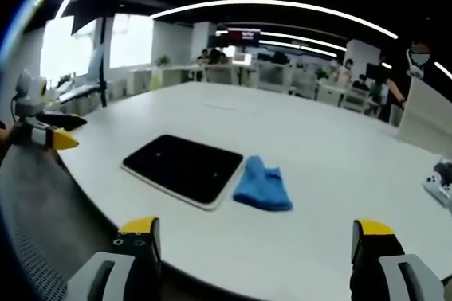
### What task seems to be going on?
A robot seems to be getting ready to wipe or handle something on a table with a cloth.

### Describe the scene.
A large white table fills much of the view, with a flat black-topped object and a crumpled blue cloth on it. Gripper parts with yellow tips show at the near edge. Behind the table is an office with desks, chairs, people and bright windows.

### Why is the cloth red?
The cloth on the table is actually blue, not red.

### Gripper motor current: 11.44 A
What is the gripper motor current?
The gripper motor current is 11.44 A.

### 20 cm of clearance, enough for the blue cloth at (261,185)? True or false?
true

